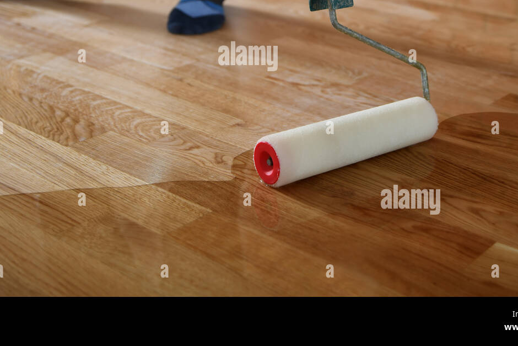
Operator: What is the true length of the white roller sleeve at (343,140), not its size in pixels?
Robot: Somewhere around 0.24 meters.
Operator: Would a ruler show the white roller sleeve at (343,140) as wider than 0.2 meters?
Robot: nope
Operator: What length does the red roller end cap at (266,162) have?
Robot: 0.06 meters end to end.
